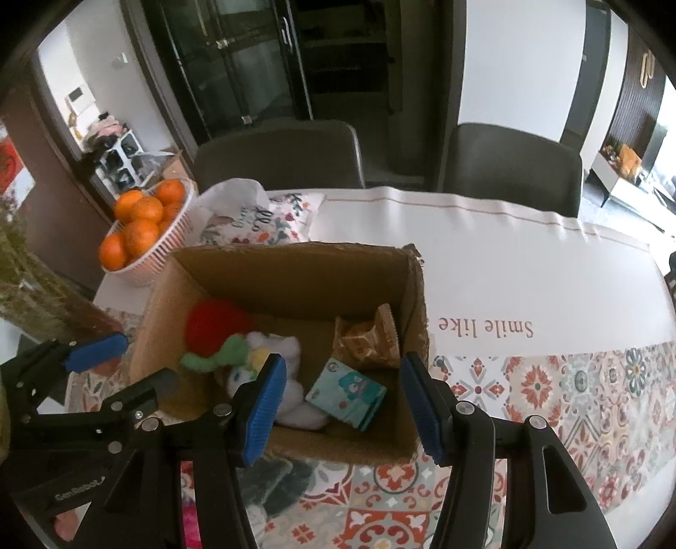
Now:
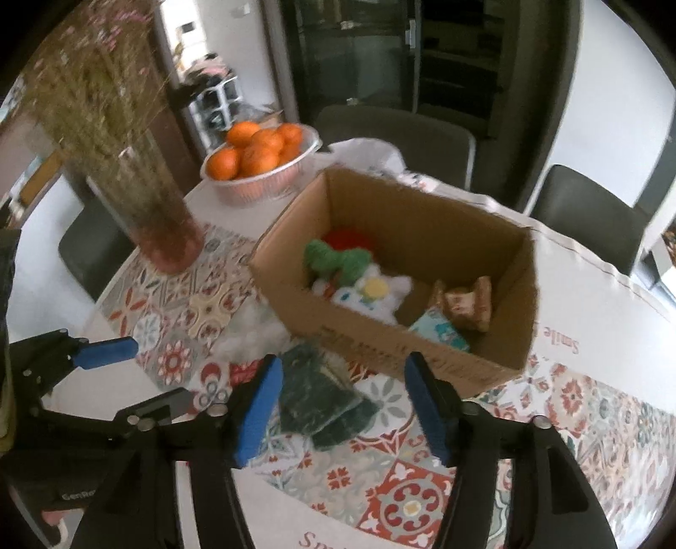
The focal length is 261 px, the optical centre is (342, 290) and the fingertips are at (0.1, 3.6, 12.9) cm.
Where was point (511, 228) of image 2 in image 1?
[388, 253]
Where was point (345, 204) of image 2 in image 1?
[208, 277]
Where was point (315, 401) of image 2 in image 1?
[249, 479]
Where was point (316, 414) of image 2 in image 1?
[254, 489]
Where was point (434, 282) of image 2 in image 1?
[334, 320]
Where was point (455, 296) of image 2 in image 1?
[355, 338]
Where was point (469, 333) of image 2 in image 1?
[383, 372]
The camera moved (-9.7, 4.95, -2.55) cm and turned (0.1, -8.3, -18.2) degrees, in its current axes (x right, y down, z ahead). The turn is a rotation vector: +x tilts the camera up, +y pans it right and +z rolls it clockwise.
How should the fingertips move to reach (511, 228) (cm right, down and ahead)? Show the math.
Same point in image 1: (388, 253)
Lens distortion: too large to triangulate
Estimated depth ≈ 20.9 cm
Right of the camera ≈ 16.4 cm
Down from the camera ≈ -6.1 cm
Offset = (right, down, depth) − fingertips = (16.4, -6.1, 20.9) − (0.1, 3.6, 12.9) = (16.3, -9.7, 8.0) cm
Between the fingers? no
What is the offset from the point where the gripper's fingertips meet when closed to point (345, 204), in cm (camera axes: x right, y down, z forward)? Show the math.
Same point in image 1: (208, 277)
Lens distortion: too large to triangulate
Estimated depth ≈ 29.4 cm
Right of the camera ≈ 0.4 cm
Down from the camera ≈ -10.1 cm
Offset = (right, down, depth) − fingertips = (0.4, -10.1, 29.4) − (0.1, 3.6, 12.9) = (0.3, -13.7, 16.5) cm
Between the fingers? no
